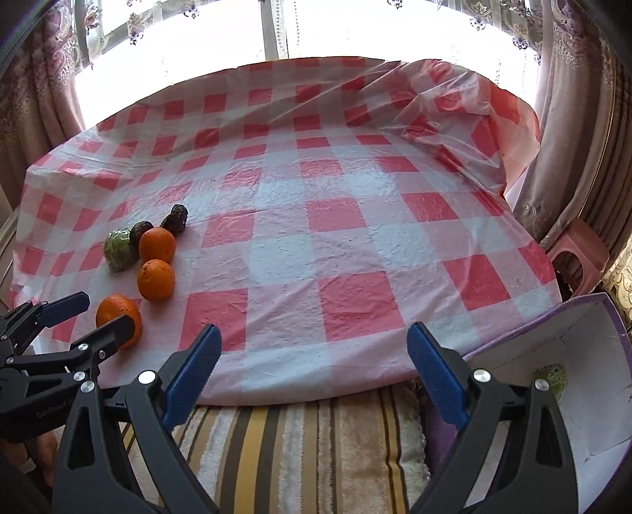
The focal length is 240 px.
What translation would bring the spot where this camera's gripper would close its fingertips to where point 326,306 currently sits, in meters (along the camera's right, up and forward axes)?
(0.008, 0.002, 0.050)

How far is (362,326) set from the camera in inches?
6.50

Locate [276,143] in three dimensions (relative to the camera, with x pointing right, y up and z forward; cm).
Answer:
(-7.2, 21.9, 41.6)

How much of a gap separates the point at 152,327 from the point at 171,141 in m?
0.475

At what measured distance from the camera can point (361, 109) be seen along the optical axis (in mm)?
447

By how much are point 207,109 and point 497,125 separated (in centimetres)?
59.1

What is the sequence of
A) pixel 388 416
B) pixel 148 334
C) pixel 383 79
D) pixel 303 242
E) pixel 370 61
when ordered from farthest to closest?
pixel 370 61, pixel 383 79, pixel 303 242, pixel 148 334, pixel 388 416

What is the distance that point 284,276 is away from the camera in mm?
200

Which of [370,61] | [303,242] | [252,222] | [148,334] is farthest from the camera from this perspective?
[370,61]

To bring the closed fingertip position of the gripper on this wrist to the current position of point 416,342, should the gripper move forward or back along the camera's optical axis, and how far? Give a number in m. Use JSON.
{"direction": "back", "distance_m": 0.032}

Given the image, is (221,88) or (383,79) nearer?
(383,79)

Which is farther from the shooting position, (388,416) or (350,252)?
(350,252)

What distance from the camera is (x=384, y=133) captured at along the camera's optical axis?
1.428 feet

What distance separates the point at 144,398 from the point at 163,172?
477 mm

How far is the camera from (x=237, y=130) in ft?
1.537

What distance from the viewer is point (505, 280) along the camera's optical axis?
178 millimetres

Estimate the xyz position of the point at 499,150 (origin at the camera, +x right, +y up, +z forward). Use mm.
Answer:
(247, 146, 231)

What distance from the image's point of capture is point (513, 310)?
15.6 cm

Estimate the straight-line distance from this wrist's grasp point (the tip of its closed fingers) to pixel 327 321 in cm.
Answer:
4.2

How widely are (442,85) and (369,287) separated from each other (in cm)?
36.1

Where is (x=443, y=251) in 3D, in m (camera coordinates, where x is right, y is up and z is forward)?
(0.121, 0.008, 0.208)

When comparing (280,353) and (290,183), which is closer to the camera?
(280,353)

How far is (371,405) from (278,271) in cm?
12.9

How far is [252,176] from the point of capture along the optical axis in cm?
32.7

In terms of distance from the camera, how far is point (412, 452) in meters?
0.117

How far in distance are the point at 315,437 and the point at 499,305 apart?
177 millimetres

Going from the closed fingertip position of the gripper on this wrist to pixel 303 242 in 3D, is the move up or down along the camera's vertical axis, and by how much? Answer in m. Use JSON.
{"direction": "up", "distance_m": 0.053}
